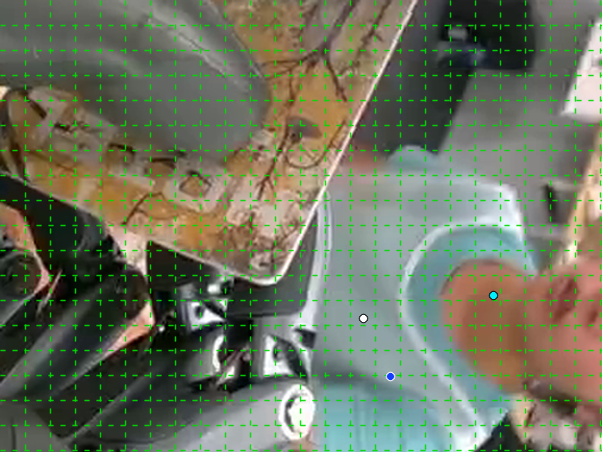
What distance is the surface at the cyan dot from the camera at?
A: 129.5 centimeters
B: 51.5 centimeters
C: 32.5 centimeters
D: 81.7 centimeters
D
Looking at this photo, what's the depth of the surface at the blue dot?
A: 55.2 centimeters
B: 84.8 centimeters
B
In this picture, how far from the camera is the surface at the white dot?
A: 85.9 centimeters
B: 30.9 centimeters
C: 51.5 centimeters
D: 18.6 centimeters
A
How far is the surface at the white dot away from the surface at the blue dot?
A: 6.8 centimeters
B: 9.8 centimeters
A
